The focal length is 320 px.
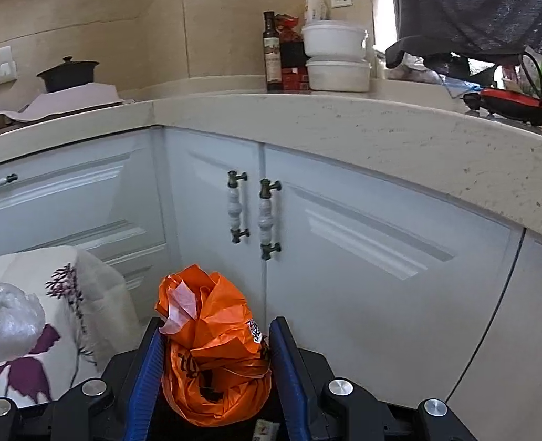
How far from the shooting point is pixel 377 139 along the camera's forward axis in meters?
0.26

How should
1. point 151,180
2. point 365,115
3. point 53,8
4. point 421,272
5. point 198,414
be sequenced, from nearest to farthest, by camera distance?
point 198,414 → point 365,115 → point 421,272 → point 151,180 → point 53,8

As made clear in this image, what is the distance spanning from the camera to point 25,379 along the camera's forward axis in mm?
184

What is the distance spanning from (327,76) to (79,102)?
0.65 m

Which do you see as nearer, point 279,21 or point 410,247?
point 410,247

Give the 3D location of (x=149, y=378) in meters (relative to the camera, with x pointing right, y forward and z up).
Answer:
(-0.035, 0.083, -0.047)

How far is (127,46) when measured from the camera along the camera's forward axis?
3.547ft

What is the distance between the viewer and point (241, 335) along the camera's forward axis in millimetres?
105

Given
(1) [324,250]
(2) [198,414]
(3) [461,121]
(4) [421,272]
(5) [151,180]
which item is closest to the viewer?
(2) [198,414]

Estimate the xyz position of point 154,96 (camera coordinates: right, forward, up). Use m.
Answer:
(-0.391, 1.027, 0.441)

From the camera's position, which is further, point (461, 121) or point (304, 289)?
point (304, 289)

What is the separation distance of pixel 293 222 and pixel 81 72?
0.81 meters

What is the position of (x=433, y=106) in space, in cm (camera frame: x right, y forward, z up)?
(41.7, 70.9, 28.7)

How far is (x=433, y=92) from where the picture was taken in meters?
0.70

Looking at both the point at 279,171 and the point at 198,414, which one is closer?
the point at 198,414

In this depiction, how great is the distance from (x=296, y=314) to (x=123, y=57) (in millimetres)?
1179

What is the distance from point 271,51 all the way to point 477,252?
779 mm

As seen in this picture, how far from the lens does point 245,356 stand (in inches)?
4.08

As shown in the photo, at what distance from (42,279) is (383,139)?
404 millimetres

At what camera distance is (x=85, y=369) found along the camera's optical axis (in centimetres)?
30.5

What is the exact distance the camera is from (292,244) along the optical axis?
454mm

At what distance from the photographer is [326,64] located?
781 mm

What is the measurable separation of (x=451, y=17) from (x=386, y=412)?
94.4 centimetres
